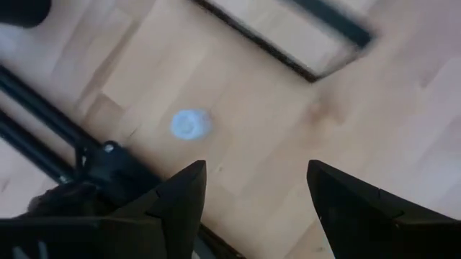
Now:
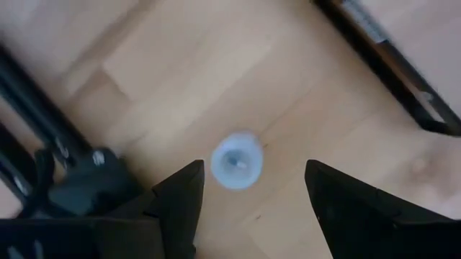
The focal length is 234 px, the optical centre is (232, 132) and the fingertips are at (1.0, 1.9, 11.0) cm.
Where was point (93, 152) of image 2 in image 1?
[105, 146]
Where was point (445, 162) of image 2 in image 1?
[333, 100]
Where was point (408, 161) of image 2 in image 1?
[308, 106]
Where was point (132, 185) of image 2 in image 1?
[133, 161]
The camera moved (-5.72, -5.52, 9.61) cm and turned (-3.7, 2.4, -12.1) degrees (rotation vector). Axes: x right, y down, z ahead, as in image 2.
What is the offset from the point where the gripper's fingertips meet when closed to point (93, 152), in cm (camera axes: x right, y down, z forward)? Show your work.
Match in image 1: (105, 146)
Lens distortion: small
Corrected for the turn = (105, 146) rotated by (3.7, -2.4, 12.1) degrees = (93, 102)
Disparity in y = 102 - 152 = -50 px
Pixels from centre = 102 - 132 = -30 px
Depth = (focal length * move down - pixels from centre * move ahead) / disparity = (234 * (-5.52) - (-30) * 9.61) / (-50) = (-1291.68 - (-288.3)) / (-50) = -1003.38 / (-50) = 20.1 cm
Right of the camera ~ -12.1 cm
Down from the camera ~ 1.8 cm
From the fingertips = (right, down, depth) - fingertips = (-12.1, 1.8, 20.1) - (1.0, 1.9, 11.0) = (-13.1, -0.1, 9.1) cm
Between the fingers? no
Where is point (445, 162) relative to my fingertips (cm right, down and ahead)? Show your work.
Match in image 1: (333, 100)
Lens distortion: small
Corrected for the turn = (333, 100) rotated by (3.7, -2.4, 12.1) degrees = (328, 106)
Disparity in x = 328 - 445 = -117 px
Pixels from centre = 328 - 232 = 96 px
Depth = (focal length * move right - pixels from centre * move ahead) / disparity = (234 * (-5.72) - 96 * 9.61) / (-117) = (-1338.48 - 922.56) / (-117) = -2261.04 / (-117) = 19.3 cm
Right of the camera ~ 17.8 cm
Down from the camera ~ 2.6 cm
From the fingertips = (right, down, depth) - fingertips = (17.8, 2.6, 19.3) - (1.0, 1.9, 11.0) = (16.8, 0.7, 8.3) cm
Between the fingers? no
